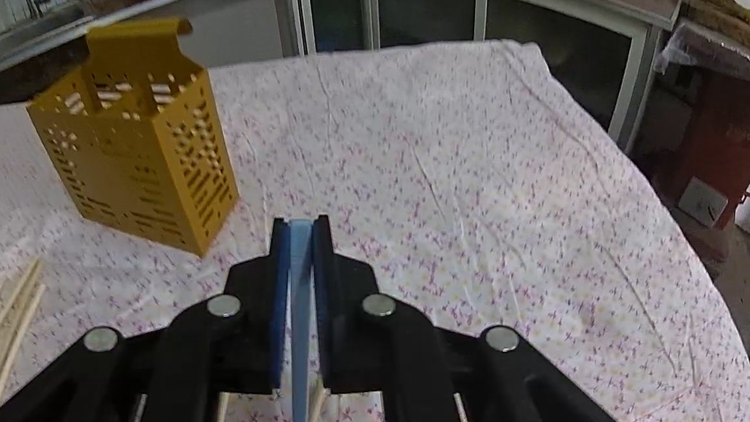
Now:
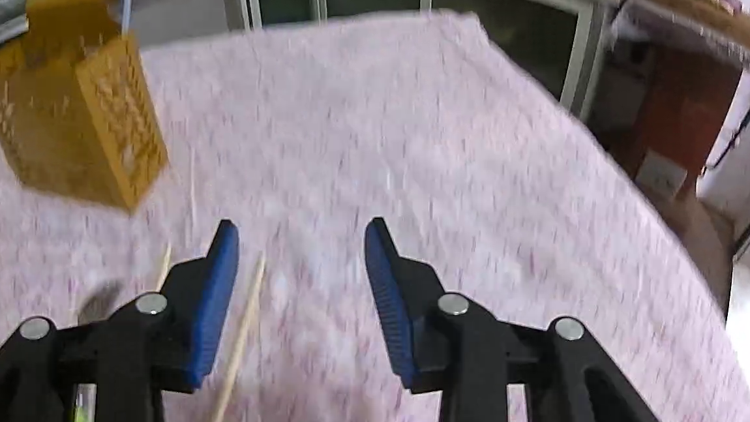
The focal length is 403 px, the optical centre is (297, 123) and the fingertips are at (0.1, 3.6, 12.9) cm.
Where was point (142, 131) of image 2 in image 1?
[216, 175]
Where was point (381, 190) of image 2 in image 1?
[456, 241]
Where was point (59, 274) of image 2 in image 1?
[127, 317]
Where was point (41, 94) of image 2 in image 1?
[109, 134]
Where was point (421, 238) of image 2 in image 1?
[494, 292]
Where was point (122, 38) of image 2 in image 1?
[196, 82]
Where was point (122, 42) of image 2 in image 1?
[197, 86]
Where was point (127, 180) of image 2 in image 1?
[200, 226]
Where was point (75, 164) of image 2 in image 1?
[145, 205]
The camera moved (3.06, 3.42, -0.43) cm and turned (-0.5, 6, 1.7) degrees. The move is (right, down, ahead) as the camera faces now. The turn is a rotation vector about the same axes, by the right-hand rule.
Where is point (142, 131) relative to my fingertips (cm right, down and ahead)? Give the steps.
In image 1: (216, 175)
Lens distortion: small
Corrected for the turn = (216, 175) rotated by (0.5, -6, -1.7) degrees = (173, 176)
Shift in y = 176 - 131 = 45 px
Pixels from centre = 176 - 123 = 53 px
Depth = (focal length · move down - pixels from centre · move ahead) / shift = (403 · 3.42 - 53 · (-0.43)) / 45 = (1378.26 - (-22.79)) / 45 = 1401.05 / 45 = 31.1 cm
Right of the camera ≈ -12.7 cm
Down from the camera ≈ 0.7 cm
From the fingertips = (right, down, depth) - fingertips = (-12.7, 0.7, 31.1) - (0.1, 3.6, 12.9) = (-12.8, -2.9, 18.2) cm
Would closing now pinch that exact spot? no
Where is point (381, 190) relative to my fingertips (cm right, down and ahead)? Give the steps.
In image 1: (456, 241)
Lens distortion: too large to triangulate
Estimated depth ≈ 30.4 cm
Right of the camera ≈ 6.4 cm
Down from the camera ≈ 5.2 cm
From the fingertips = (right, down, depth) - fingertips = (6.4, 5.2, 30.4) - (0.1, 3.6, 12.9) = (6.3, 1.6, 17.5) cm
Would closing now pinch that exact spot? no
